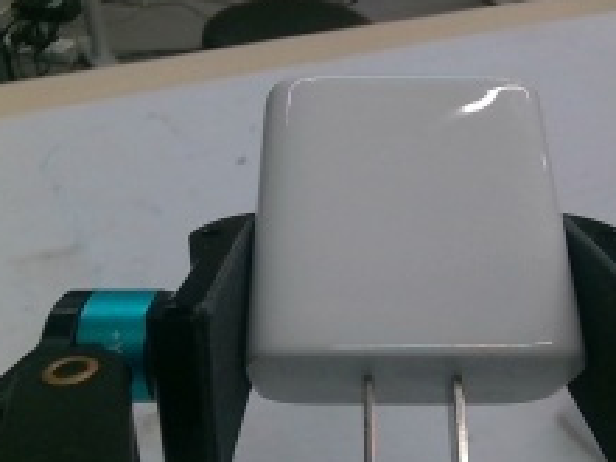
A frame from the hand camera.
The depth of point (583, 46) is forty-eight centimetres.
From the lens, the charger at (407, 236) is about nine centimetres away.
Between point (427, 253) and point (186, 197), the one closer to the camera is point (427, 253).
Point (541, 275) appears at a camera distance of nine centimetres.
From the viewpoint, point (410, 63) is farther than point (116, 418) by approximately thirty-eight centimetres.
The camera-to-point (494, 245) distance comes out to nine centimetres.
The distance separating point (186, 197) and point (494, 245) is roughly twenty-three centimetres.
